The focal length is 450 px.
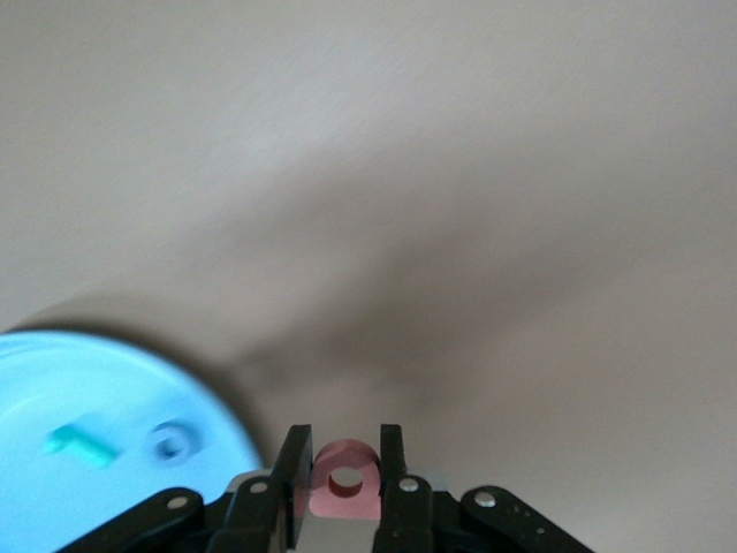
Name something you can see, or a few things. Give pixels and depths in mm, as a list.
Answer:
- salmon-red letter (346, 480): 165 mm

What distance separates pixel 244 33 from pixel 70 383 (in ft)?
0.64

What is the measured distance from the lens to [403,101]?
21.6 cm

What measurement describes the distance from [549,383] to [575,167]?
0.12 meters

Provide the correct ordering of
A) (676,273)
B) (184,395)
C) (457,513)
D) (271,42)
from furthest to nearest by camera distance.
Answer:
(676,273)
(184,395)
(271,42)
(457,513)

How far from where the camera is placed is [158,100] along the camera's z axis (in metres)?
0.21

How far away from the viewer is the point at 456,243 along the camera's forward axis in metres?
0.23

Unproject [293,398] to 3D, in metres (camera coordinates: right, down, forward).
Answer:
(-0.044, 0.064, 0.247)

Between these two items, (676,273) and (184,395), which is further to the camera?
(676,273)

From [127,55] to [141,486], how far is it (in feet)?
0.73

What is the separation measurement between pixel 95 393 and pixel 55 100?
144 millimetres

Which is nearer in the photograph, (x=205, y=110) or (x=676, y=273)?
(x=205, y=110)

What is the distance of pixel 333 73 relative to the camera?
0.689 feet

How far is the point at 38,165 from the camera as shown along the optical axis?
0.684ft

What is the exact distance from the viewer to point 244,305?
23.2 centimetres

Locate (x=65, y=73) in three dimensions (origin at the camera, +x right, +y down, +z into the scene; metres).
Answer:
(-0.139, -0.094, 0.201)

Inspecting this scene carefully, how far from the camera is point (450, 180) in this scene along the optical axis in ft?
0.74

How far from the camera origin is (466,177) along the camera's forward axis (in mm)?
227
